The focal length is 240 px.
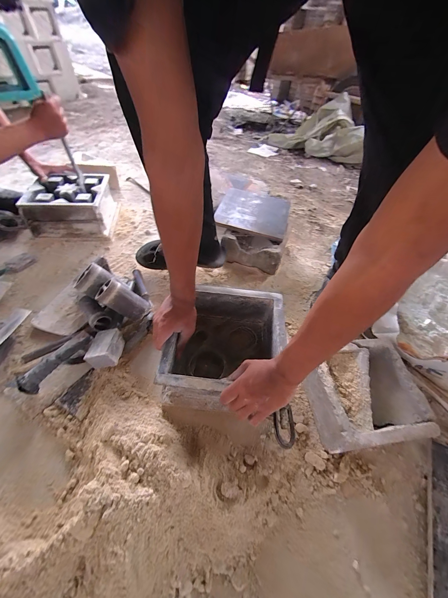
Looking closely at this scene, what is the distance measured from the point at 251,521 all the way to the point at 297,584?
9.9cm

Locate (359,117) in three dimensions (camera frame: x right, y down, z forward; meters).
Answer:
(0.855, -1.143, 1.489)

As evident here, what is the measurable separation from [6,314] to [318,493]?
0.798m

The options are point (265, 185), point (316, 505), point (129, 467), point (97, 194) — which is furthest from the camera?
point (265, 185)

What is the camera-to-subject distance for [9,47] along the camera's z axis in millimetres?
1661

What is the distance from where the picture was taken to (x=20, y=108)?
1.851 metres

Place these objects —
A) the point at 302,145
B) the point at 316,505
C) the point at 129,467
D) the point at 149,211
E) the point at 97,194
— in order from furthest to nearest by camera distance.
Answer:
the point at 302,145
the point at 149,211
the point at 97,194
the point at 316,505
the point at 129,467

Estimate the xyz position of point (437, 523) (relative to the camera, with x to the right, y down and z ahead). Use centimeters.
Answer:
(36.3, 38.0, 40.2)

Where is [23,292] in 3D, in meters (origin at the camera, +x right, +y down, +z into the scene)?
(-0.555, -0.019, 0.654)

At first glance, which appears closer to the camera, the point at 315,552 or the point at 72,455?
the point at 315,552

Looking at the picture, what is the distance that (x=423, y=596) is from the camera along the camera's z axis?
359 millimetres

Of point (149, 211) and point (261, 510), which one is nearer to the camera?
point (261, 510)

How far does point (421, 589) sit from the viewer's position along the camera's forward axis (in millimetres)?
364

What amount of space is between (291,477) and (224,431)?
0.144 meters

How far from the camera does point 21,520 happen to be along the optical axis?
37.2cm

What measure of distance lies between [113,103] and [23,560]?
111.10 inches

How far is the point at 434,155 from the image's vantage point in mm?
160

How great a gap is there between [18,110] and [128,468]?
269.0 cm

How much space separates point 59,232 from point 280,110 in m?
2.462

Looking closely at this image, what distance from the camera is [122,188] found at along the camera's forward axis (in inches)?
43.23

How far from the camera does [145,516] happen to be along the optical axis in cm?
34.4

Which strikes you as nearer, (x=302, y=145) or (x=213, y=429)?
(x=213, y=429)

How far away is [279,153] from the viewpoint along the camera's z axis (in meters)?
1.561
